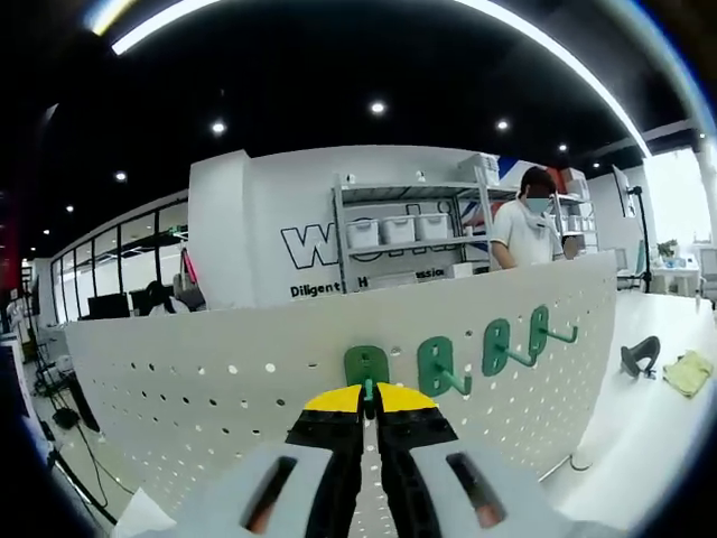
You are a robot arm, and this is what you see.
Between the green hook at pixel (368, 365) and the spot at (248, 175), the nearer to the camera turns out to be the green hook at pixel (368, 365).
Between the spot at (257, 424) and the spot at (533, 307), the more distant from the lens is the spot at (533, 307).
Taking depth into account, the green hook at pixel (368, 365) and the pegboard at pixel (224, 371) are 0.091 meters apart.
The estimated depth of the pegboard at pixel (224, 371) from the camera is 0.122 meters.
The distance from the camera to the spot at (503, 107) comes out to 2.037 meters.
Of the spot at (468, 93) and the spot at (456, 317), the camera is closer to the spot at (456, 317).
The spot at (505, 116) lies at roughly 2.197 meters from the camera.
